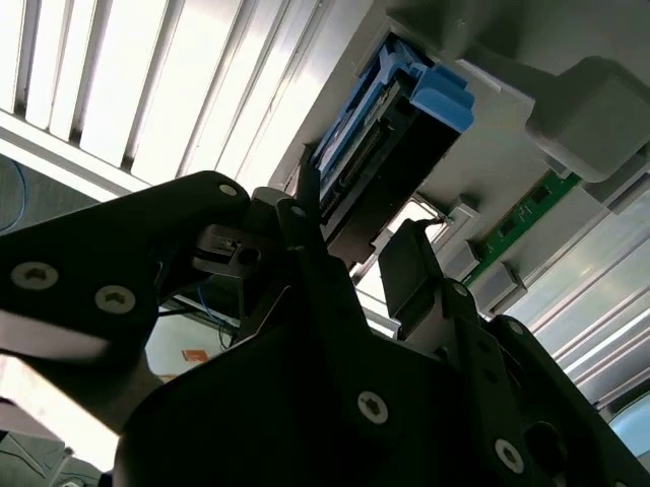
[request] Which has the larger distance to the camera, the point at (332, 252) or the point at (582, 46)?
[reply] The point at (582, 46).
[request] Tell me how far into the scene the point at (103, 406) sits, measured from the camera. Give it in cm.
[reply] 6.0 cm.
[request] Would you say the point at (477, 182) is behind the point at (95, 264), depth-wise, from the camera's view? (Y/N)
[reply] Y.
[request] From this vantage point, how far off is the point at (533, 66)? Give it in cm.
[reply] 23.2 cm.
